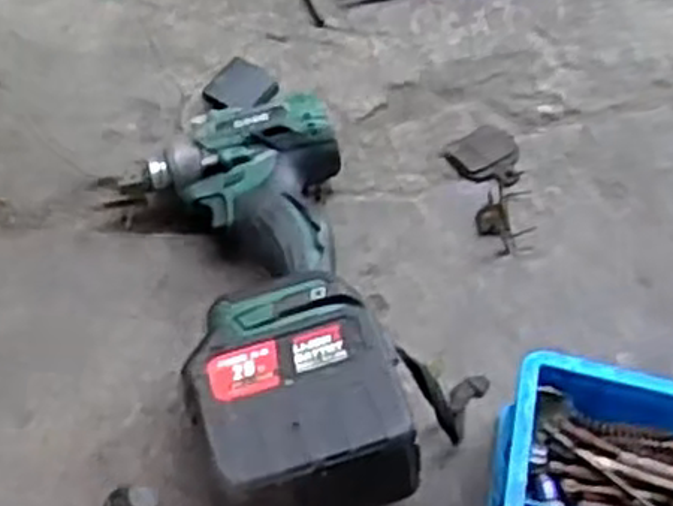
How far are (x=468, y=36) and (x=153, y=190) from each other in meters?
0.283

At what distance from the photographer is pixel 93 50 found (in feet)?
2.492

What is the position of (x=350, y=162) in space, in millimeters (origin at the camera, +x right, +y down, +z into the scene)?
(10, -65, 728)

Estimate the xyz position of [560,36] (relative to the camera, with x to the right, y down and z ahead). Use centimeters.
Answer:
(18.0, -17.4, 82.1)

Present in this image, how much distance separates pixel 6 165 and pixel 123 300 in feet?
0.475

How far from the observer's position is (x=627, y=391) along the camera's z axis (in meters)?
0.577

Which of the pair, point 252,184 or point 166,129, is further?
point 166,129

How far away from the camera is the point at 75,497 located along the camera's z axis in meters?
0.575

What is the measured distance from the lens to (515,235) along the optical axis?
693 mm

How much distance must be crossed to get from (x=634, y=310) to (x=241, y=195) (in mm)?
267

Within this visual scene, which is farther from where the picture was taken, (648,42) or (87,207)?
(648,42)

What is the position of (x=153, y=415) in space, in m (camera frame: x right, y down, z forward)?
(-0.108, 0.096, 0.604)

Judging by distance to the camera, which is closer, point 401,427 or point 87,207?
point 401,427

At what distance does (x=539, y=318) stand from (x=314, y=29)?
0.949 feet

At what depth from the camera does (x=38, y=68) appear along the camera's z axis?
2.467 feet

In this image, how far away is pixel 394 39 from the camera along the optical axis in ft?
2.587

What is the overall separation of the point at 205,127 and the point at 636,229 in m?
0.300

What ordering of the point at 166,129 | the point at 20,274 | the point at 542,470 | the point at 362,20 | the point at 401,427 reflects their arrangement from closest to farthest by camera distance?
the point at 401,427 → the point at 542,470 → the point at 20,274 → the point at 166,129 → the point at 362,20

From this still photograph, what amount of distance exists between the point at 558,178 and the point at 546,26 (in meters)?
0.162

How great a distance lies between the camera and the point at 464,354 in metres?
0.648

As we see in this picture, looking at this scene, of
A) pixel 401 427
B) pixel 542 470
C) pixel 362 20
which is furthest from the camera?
pixel 362 20

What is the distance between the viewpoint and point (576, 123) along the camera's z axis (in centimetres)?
76.0

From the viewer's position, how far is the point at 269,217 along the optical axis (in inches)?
24.90
